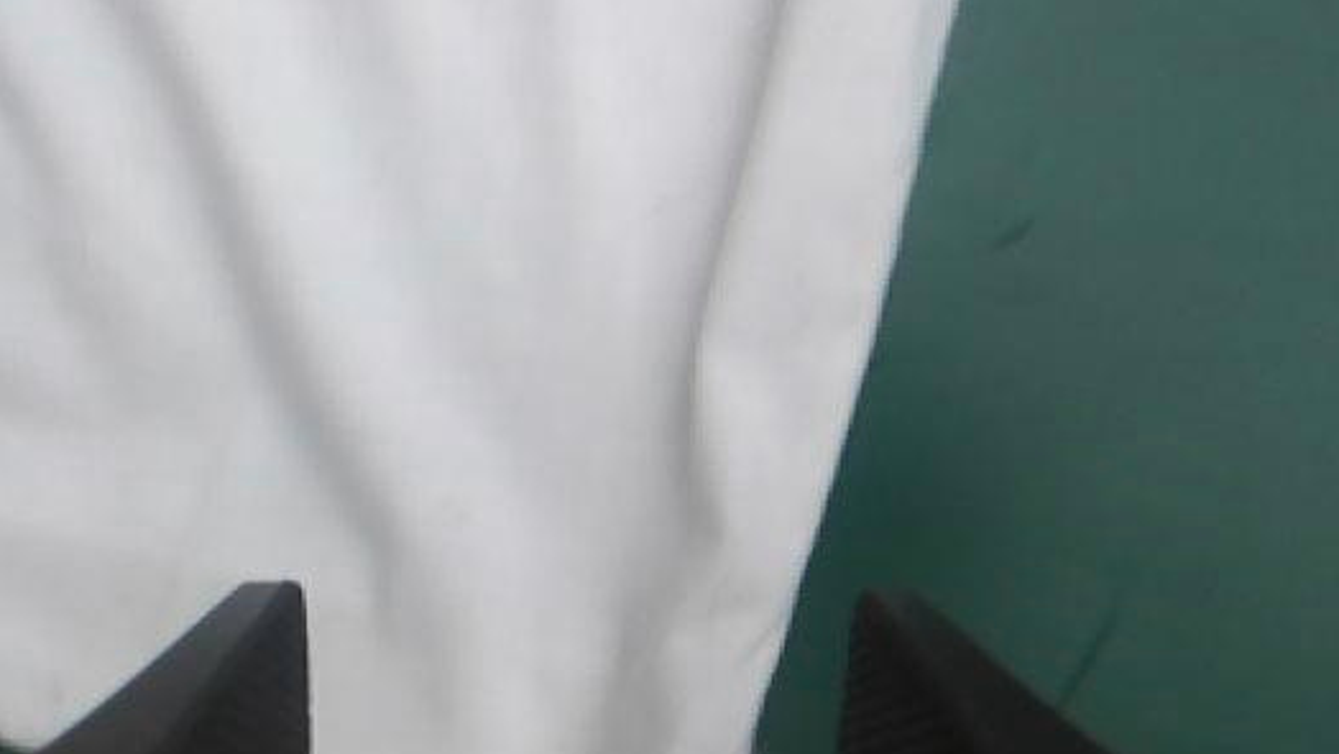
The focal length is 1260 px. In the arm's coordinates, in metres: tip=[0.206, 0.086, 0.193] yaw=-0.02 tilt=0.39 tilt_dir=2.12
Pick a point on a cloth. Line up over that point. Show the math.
Cloth: at (364, 192)
Going straight down, the gripper lands at: (694, 501)
Offset right in the picture ~ -0.063 m
Offset up in the picture ~ 0.056 m
Picture right, in the arm's axes = (cos(yaw), sin(yaw)) = (cos(-0.02), sin(-0.02)) = (1.000, -0.020)
Picture up, in the arm's axes = (-sin(yaw), cos(yaw)) = (0.020, 1.000)
Move = offset right * picture right + offset up * picture up = -0.063 * (1.000, -0.020) + 0.056 * (0.020, 1.000) = (-0.062, 0.057) m
Target = tip + move = (0.206, 0.086) + (-0.062, 0.057) = (0.144, 0.143) m
Distance to move = sqrt((-0.062)**2 + 0.057**2) = 0.084 m
Lined up to begin with (within 0.02 m)? 0.084 >= 0.02, so no
